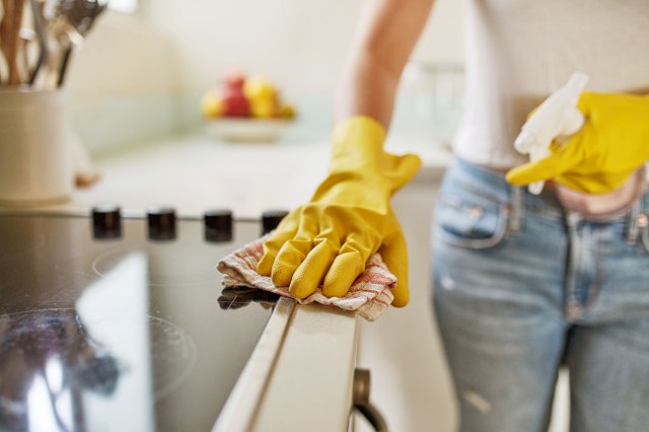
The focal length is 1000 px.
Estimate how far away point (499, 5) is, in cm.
138.6
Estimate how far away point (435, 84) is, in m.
2.671
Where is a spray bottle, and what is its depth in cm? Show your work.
Location: (552, 123)
Endpoints: (528, 188), (582, 73)
Size in the image = sqrt((582 - 528)**2 + (188 - 73)**2) = 127 px
True size ~ 14.5 cm
Depth = focal length * true size / size in the image = 1000 * 14.5 / 127 = 114.2 cm
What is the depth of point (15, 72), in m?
1.460
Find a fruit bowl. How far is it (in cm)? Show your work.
Location: (247, 129)
Endpoints: (207, 129), (290, 125)
Size in the image = sqrt((290 - 207)**2 + (129 - 125)**2) = 83 px
True size ~ 20.5 cm
Depth = focal length * true size / size in the image = 1000 * 20.5 / 83 = 247.0 cm
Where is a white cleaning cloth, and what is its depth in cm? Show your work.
Location: (357, 296)
Endpoints: (217, 266), (393, 296)
Size in the image = sqrt((393 - 217)**2 + (296 - 266)**2) = 179 px
True size ~ 18.6 cm
Depth = focal length * true size / size in the image = 1000 * 18.6 / 179 = 103.9 cm
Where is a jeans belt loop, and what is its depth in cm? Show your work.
Location: (516, 209)
Endpoints: (514, 231), (517, 187)
Size in the image = sqrt((517 - 514)**2 + (231 - 187)**2) = 44 px
True size ~ 6.3 cm
Depth = focal length * true size / size in the image = 1000 * 6.3 / 44 = 143.2 cm
